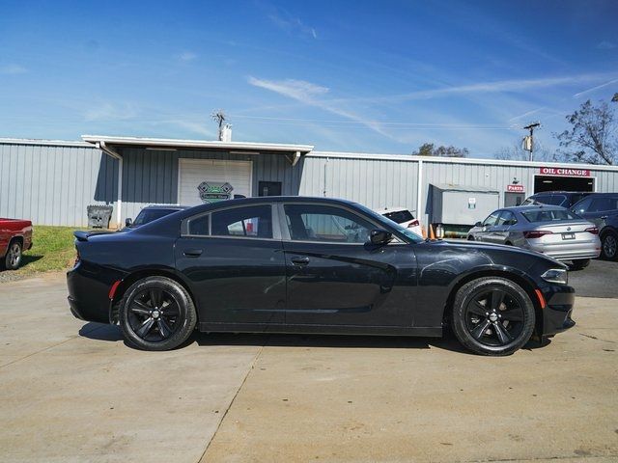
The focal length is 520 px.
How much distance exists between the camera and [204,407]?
3.70m

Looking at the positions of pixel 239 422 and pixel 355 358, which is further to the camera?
pixel 355 358

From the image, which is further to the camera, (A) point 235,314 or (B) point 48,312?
(B) point 48,312

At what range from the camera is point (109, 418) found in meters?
3.51

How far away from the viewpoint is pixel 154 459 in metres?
2.93

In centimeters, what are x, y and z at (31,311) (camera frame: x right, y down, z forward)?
(-398, 114, 744)

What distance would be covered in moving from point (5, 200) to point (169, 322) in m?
19.6

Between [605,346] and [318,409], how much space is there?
11.2 feet

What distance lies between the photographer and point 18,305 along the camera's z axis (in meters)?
7.95

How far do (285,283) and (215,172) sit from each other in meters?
17.6

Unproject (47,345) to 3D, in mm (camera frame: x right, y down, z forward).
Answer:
(-2743, 1201, 5445)

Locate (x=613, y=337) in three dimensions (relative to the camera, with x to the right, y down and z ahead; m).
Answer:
(3.37, 1.17, 5.74)

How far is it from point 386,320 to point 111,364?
8.40 feet

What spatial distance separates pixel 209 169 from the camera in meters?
21.8

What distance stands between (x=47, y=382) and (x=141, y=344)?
980 mm

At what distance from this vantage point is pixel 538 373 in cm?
442

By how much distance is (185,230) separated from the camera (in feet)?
17.1

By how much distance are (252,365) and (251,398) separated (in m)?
0.81

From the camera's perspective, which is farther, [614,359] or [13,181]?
[13,181]

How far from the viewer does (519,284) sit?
16.3 ft

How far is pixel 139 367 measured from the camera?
462 cm

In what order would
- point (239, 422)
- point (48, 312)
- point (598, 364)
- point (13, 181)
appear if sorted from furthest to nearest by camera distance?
point (13, 181) > point (48, 312) > point (598, 364) > point (239, 422)

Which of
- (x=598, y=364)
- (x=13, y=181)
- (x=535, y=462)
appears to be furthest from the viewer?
(x=13, y=181)
